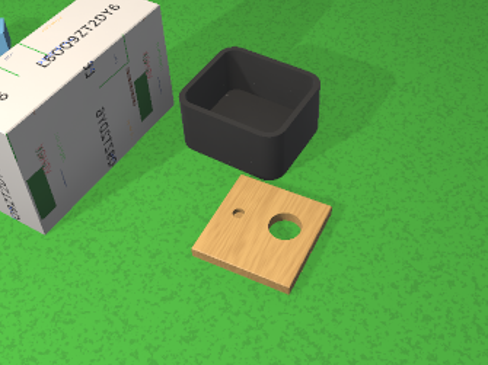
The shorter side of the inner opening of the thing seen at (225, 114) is 6.6 cm.
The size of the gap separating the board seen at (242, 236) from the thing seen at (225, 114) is 0.8 cm.
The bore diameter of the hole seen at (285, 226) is 2.2 cm.
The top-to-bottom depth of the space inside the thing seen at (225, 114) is 4.0 cm.
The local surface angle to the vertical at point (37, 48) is 90 deg.
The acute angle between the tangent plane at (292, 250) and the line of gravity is 90 deg.
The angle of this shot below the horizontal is 49 deg.
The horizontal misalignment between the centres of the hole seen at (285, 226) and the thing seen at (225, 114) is 9.8 cm.
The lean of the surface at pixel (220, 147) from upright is 0 deg.
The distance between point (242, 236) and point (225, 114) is 11.9 cm.
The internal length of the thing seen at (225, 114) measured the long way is 7.6 cm.
